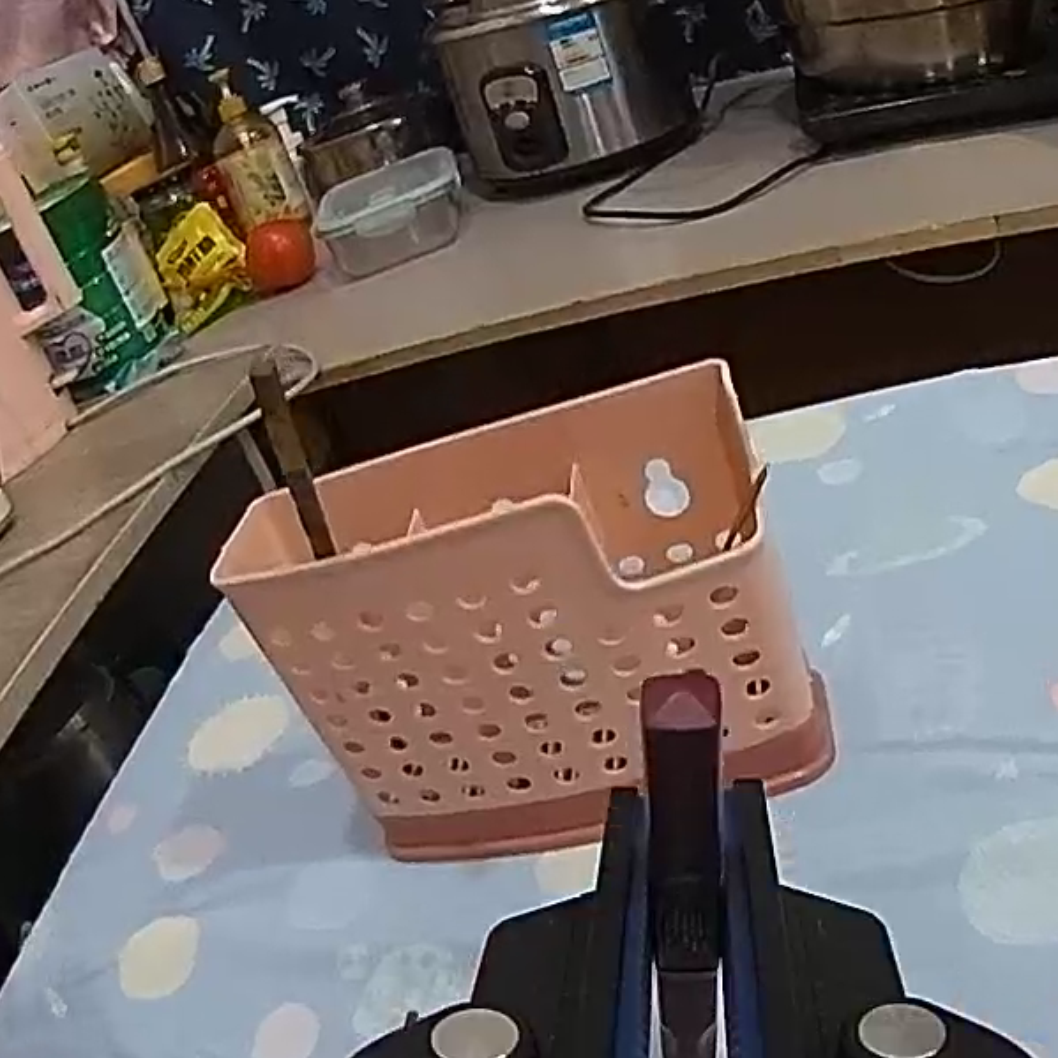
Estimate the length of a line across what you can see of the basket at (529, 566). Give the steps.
Real size ≈ 15.8 cm
Edge pixels: (459, 435), (579, 840)
Apparent size = √((579 - 459)² + (840 - 435)²) = 422 px
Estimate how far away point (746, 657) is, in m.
0.372
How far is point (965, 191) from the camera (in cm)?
77.5
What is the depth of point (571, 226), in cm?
94.2
